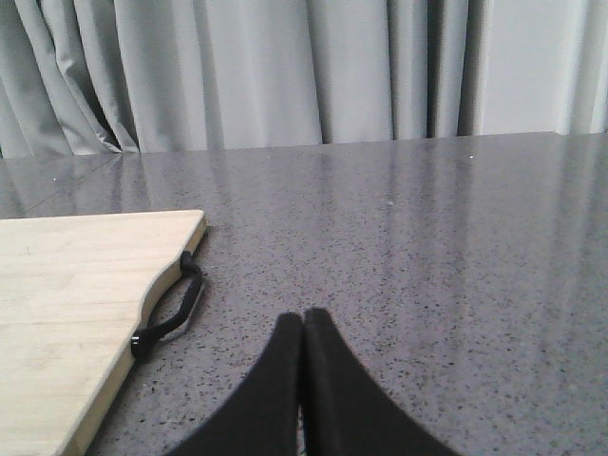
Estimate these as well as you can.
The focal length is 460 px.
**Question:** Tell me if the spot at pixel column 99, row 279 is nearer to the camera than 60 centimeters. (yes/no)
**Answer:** Yes

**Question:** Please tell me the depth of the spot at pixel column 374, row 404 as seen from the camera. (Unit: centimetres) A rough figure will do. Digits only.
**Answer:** 7

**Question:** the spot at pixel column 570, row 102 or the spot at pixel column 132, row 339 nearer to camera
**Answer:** spot at pixel column 132, row 339

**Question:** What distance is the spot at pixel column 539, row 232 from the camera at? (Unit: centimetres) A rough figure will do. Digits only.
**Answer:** 39

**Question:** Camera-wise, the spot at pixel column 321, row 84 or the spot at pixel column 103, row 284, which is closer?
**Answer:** spot at pixel column 103, row 284

